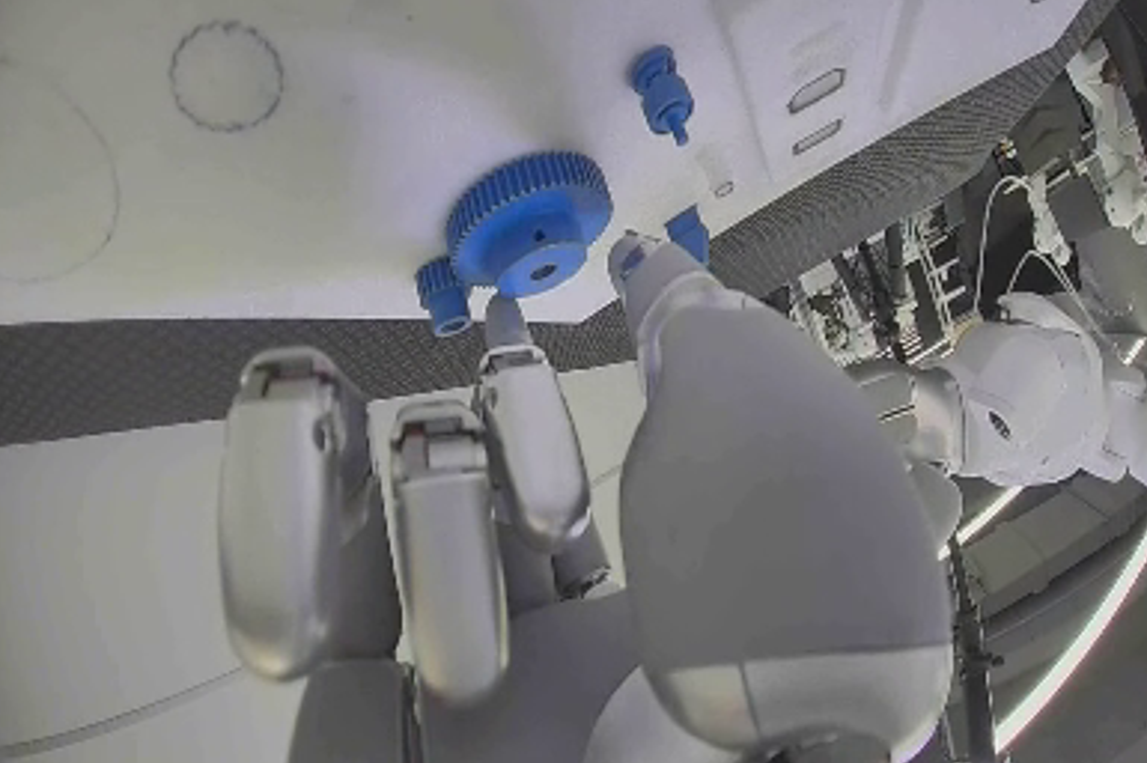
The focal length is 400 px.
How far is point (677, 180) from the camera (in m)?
0.17
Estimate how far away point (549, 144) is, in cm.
11.6
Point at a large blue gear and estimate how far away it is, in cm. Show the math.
Location: (525, 225)
Edge pixels: (452, 251), (610, 198)
Size in the image = √((610 − 452)² + (251 − 198)²) = 167 px
Physical size ≈ 5.5 cm
Distance = focal length × physical size ÷ size in the image = 400 × 5.5 ÷ 167 = 13.2 cm
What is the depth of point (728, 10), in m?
0.09
